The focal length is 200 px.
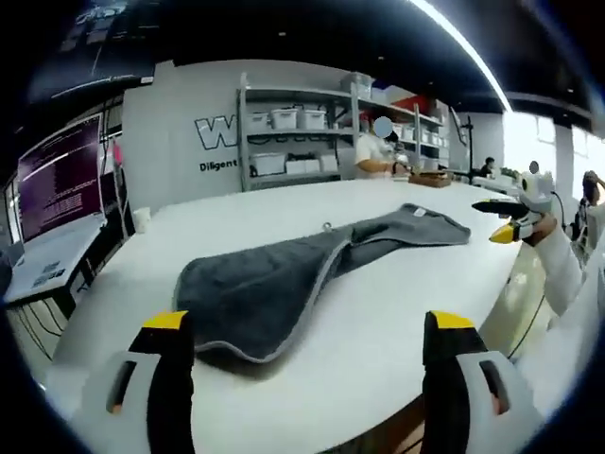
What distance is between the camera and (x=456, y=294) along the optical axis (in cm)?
24.0

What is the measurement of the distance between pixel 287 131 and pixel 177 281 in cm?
221.5

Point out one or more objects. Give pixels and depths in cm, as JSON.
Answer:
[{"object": "grey towel", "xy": [285, 279], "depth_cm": 29.5}]

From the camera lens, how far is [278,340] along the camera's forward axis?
197mm

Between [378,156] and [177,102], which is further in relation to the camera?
[177,102]

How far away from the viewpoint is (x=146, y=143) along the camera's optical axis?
184.6 centimetres

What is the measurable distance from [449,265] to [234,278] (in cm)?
40.2

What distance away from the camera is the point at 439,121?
11.328 ft

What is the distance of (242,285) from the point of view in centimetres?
27.5

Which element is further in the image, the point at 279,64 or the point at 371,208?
the point at 279,64

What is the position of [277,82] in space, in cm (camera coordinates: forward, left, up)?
(245.2, 44.7, 218.6)

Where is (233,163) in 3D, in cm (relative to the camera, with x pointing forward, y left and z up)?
(256.4, 102.8, 88.7)

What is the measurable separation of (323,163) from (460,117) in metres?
4.96

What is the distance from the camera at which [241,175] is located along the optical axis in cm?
266.4

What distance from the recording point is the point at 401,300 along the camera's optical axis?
0.835 ft

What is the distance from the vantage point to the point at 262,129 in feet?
7.15

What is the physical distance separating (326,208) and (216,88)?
2.69m

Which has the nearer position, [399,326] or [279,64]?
[399,326]
